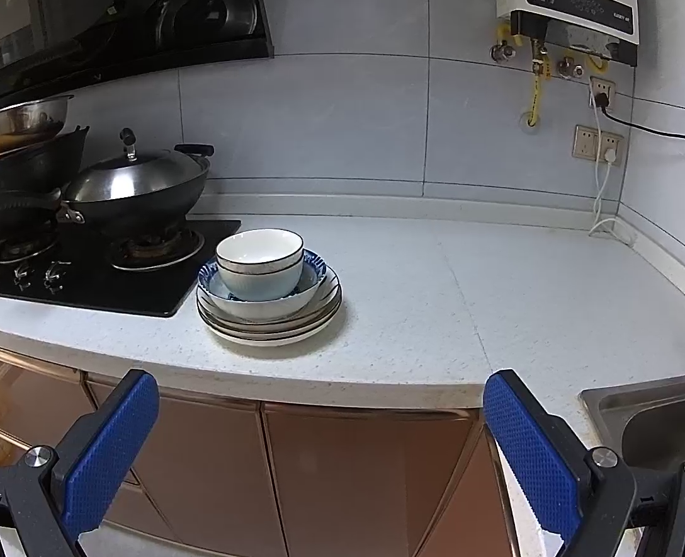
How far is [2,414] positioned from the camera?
55.9 cm

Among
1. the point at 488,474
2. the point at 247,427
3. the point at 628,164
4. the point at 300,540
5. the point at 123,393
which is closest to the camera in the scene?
the point at 123,393

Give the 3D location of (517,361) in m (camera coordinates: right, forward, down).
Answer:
(0.219, 0.441, 0.105)

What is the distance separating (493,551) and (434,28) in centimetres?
89.9

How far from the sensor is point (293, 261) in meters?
0.448

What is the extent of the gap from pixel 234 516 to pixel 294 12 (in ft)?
3.373

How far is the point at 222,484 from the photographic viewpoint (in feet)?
1.844

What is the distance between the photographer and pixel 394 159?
831 millimetres

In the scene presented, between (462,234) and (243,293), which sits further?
(462,234)

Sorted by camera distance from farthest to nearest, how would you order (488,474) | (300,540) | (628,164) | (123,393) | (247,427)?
(628,164)
(300,540)
(247,427)
(488,474)
(123,393)

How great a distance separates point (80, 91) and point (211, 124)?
38.6 cm

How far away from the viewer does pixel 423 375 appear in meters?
0.423

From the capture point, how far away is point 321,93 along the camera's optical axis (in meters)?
0.760

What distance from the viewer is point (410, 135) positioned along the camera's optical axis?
0.803m

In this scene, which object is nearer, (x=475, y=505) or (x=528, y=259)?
(x=475, y=505)

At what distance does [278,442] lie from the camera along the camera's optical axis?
0.487m

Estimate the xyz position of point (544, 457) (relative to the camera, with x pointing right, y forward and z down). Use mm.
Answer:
(46, 72, 40)

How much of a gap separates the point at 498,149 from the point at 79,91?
1040mm

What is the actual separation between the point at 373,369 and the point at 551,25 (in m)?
0.703

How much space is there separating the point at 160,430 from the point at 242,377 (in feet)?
0.684

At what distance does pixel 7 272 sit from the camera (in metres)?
0.589

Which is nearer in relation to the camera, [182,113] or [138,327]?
[138,327]

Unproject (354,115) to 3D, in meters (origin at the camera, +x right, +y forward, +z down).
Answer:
(0.029, 0.783, -0.349)
